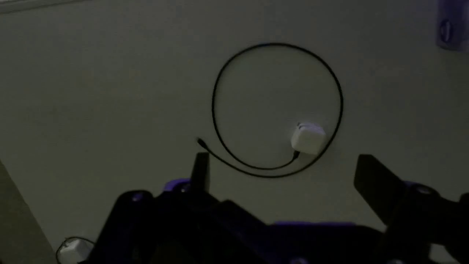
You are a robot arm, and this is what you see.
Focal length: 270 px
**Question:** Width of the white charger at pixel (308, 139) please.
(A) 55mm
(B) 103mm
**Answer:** (A) 55mm

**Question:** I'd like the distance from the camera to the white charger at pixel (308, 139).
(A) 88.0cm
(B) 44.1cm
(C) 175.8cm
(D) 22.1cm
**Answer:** (B) 44.1cm

